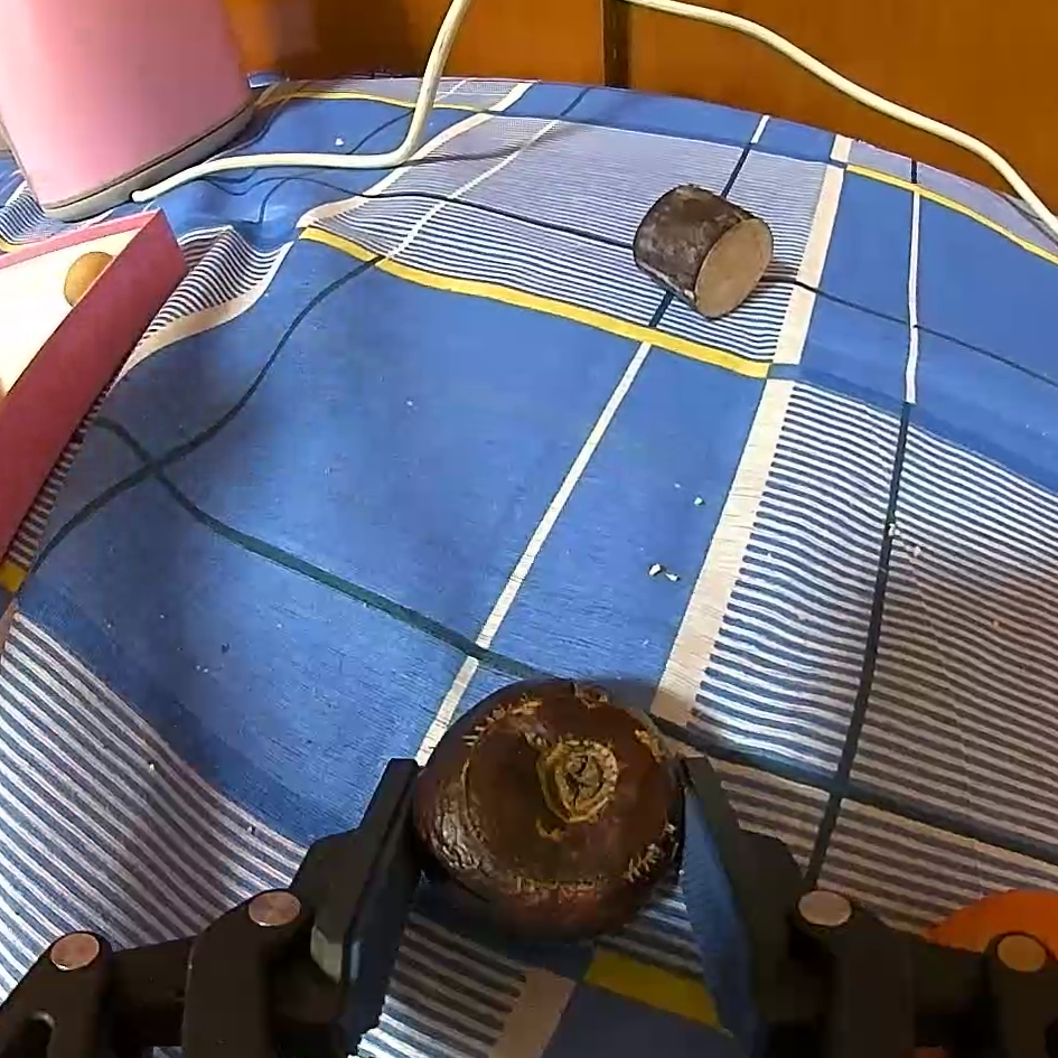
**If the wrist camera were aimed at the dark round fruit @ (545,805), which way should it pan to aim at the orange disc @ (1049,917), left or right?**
right

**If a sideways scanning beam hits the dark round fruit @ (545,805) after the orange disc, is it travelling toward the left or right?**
left

